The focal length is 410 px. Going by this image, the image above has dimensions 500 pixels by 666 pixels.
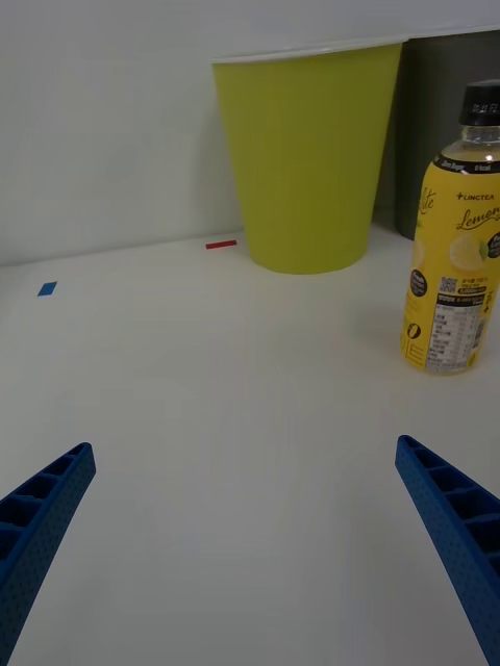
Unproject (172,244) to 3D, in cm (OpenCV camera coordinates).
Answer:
(-11.7, -14.1, 63.0)

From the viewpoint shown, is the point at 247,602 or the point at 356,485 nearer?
the point at 247,602

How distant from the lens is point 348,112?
38.7 centimetres

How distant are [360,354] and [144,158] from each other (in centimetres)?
40.8

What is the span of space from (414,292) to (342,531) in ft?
0.601

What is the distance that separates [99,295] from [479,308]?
42.3 centimetres

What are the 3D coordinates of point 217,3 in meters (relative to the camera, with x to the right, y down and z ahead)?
(-0.037, -0.393, 0.479)

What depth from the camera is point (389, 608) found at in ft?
0.643

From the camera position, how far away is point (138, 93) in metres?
0.519

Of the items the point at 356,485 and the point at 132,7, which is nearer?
the point at 356,485

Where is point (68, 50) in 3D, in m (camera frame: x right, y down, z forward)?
(-0.216, -0.342, 0.486)

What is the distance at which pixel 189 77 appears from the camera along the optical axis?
0.516 meters

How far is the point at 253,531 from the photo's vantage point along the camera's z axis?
23.8 cm

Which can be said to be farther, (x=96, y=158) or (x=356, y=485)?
(x=96, y=158)

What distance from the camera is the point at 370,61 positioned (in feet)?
1.197

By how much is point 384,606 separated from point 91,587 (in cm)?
15.4

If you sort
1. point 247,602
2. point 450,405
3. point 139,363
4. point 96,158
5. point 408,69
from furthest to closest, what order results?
point 96,158 → point 408,69 → point 139,363 → point 450,405 → point 247,602

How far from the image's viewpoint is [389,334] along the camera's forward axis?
390mm

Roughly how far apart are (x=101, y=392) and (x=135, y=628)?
0.205 meters

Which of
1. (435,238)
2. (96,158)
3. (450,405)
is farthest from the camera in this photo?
(96,158)

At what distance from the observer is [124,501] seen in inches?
10.54

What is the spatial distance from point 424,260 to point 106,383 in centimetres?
28.7

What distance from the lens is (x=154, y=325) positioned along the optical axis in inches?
17.66
